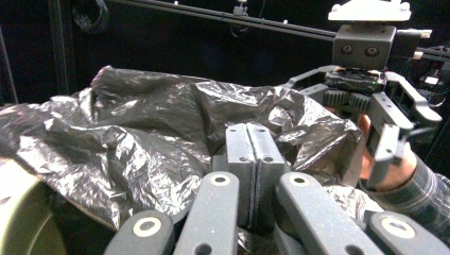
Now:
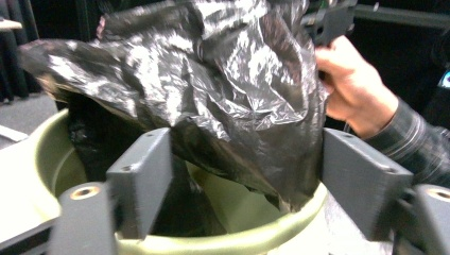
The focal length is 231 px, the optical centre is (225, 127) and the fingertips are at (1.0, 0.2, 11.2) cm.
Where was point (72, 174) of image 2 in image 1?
[49, 250]
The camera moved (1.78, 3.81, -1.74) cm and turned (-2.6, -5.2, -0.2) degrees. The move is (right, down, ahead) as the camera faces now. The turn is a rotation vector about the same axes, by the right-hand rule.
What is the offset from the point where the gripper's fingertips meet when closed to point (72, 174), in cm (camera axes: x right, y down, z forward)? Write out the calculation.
In image 1: (49, 250)
Lens distortion: small
Corrected for the turn = (49, 250) rotated by (2.6, 5.2, 0.2) degrees = (83, 229)
Parallax in y = 229 - 174 = 55 px
Pixels from centre = 229 - 127 = 102 px
Depth = (focal length * move down - pixels from centre * move ahead) / parallax = (231 * 3.81 - 102 * (-1.74)) / 55 = (880.11 - (-177.48)) / 55 = 1057.59 / 55 = 19.2 cm
Right of the camera = (x - centre x) * depth / focal length = (72 - 225) * 19.2 / 231 = -12.7 cm
Down from the camera = (y - centre y) * depth / focal length = (174 - 127) * 19.2 / 231 = 3.9 cm
From the fingertips = (right, down, depth) - fingertips = (-12.7, 3.9, 19.2) - (1.0, 0.2, 11.2) = (-13.7, 3.7, 8.0) cm
Between the fingers? no
